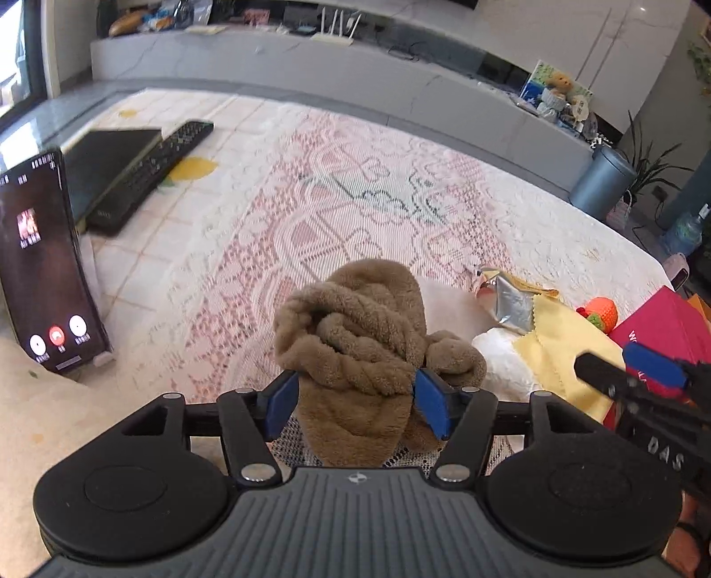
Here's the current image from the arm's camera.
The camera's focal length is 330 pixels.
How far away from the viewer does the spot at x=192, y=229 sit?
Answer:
I'd say 26.3 centimeters.
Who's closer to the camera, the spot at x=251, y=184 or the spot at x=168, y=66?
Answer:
The spot at x=251, y=184 is nearer the lens.
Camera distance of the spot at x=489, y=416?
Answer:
I'd say 8.2 centimeters.
